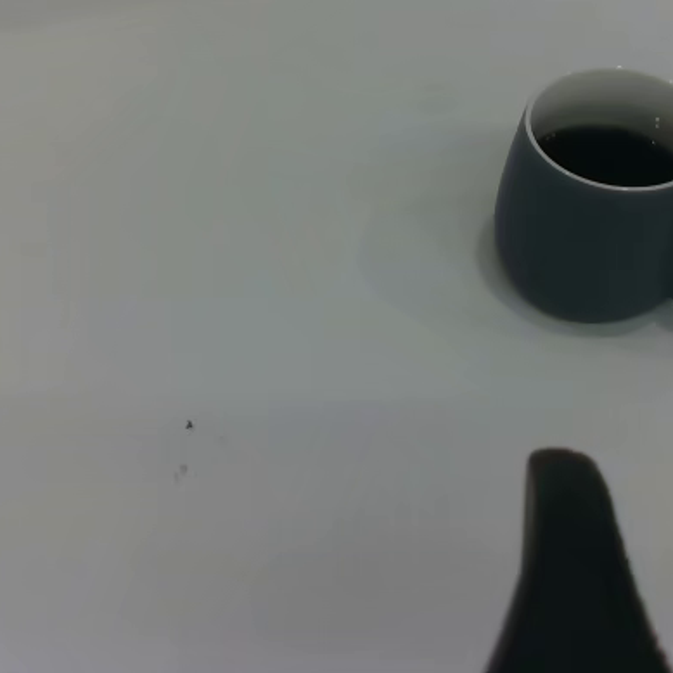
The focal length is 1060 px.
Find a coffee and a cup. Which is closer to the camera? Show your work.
Coffee: pixel (615, 156), depth: about 49.6 cm
Cup: pixel (596, 251), depth: about 44.6 cm
Comparison: 44.6 < 49.6
Answer: cup
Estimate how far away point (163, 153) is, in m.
0.569
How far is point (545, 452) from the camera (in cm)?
44.1
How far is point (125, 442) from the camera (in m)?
0.447
